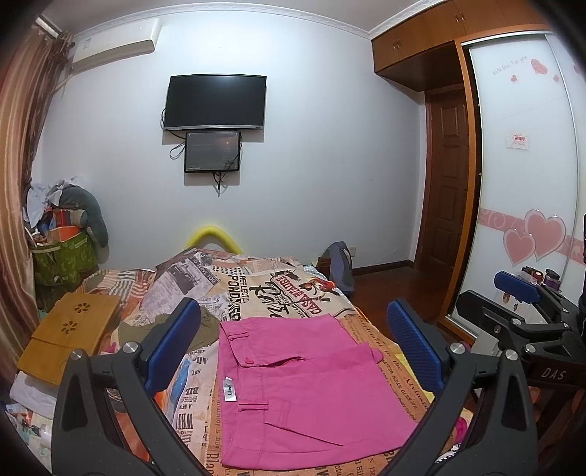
[INFO] farther object (the spot at pixel (128, 117) | the bed at (381, 348)): spot at pixel (128, 117)
[INFO] the spot at pixel (424, 161) depth (metres): 2.1
[INFO] the spot at pixel (167, 216)/the spot at pixel (422, 166) farther from lens: spot at pixel (422, 166)
[INFO] the spot at pixel (220, 136) camera range (metres): 1.4
[INFO] the spot at pixel (252, 339) depth estimate (metres): 0.5
[INFO] lens-to-spot at pixel (281, 100) distance (metres): 1.5
